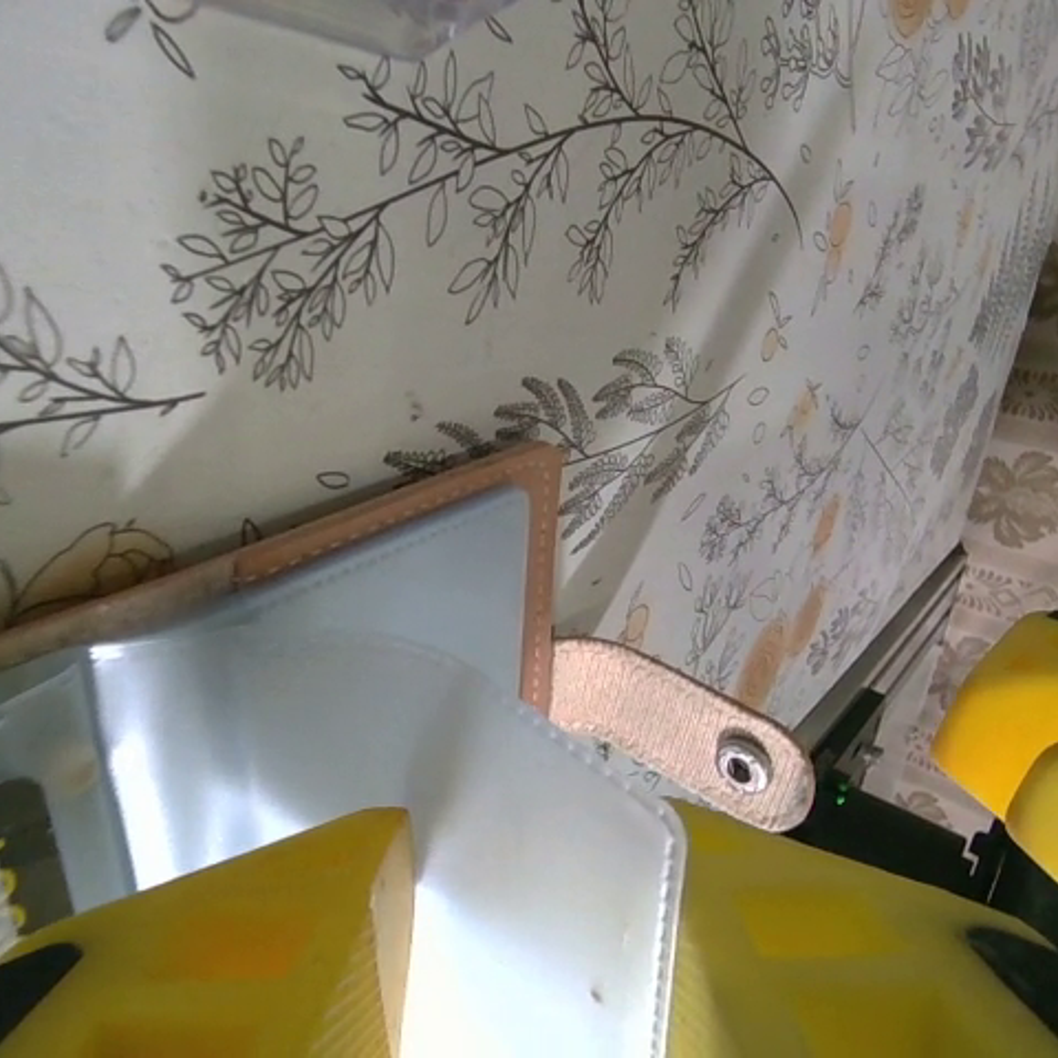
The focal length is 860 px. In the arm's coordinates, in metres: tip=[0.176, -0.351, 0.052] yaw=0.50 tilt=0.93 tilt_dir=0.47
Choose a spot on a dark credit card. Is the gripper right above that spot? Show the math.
Dark credit card: at (25, 884)
Going straight down, the gripper lands at: (386, 768)
Offset right in the image ≈ -0.036 m
Offset up in the image ≈ 0.006 m (measured in the arm's xy plane; from this camera angle, the point appears below the landing spot)
Image right, in the arm's axes = (cos(yaw), sin(yaw)) = (cos(0.50), sin(0.50)) = (0.878, 0.479)
Image up, in the arm's axes = (-sin(yaw), cos(yaw)) = (-0.479, 0.878)
Move = offset right × image right + offset up × image up = -0.036 × (0.878, 0.479) + 0.006 × (-0.479, 0.878) = (-0.034, -0.012) m
Target = tip + move = (0.176, -0.351) + (-0.034, -0.012) = (0.142, -0.363) m
Length of the move = √((-0.034)² + (-0.012)²) = 0.036 m
Lined up (within 0.02 m)? 0.036 ≥ 0.02, so no
